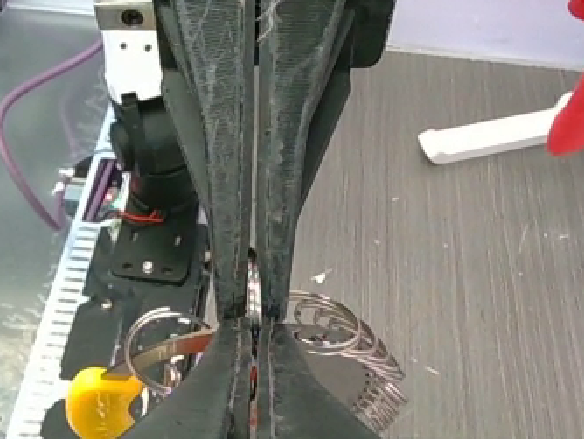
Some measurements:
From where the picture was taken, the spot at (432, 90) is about 79 centimeters away.
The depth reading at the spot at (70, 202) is 66 centimeters.
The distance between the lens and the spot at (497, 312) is 62 centimeters.
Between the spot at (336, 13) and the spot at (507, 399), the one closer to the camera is the spot at (336, 13).
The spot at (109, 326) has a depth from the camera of 58 centimeters.
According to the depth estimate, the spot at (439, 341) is 60 centimeters from the camera.
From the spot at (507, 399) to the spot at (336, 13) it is 51 centimeters.
